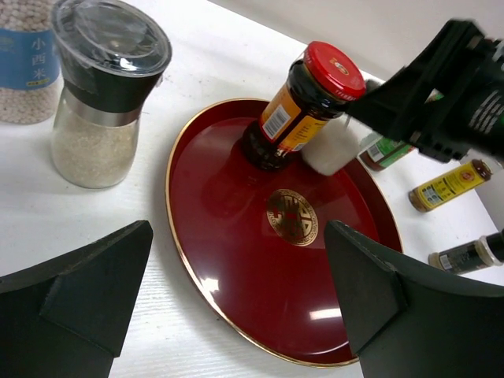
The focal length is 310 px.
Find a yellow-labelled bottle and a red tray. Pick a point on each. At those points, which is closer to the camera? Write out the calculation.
Yellow-labelled bottle: pixel (462, 179), depth ~ 43.8 cm
Red tray: pixel (247, 224), depth ~ 31.1 cm
Compare the depths: 31.1 < 43.8
Closer to the camera: red tray
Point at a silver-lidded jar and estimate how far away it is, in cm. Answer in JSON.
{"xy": [114, 50], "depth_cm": 16.0}
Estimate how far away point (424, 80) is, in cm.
24.3
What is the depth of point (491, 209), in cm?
67.3
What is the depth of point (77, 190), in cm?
24.7
